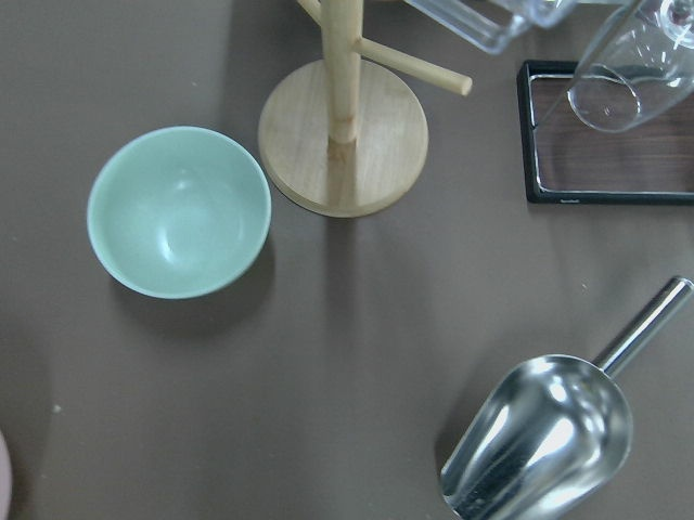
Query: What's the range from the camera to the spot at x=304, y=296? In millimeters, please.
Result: 414 mm
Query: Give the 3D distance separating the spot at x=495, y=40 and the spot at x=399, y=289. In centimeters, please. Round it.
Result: 24 cm
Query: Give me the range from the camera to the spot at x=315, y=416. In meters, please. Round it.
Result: 0.39 m
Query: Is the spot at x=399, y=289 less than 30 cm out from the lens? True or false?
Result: False
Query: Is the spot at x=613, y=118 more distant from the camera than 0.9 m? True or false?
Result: False
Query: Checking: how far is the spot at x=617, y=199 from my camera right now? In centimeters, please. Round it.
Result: 43 cm
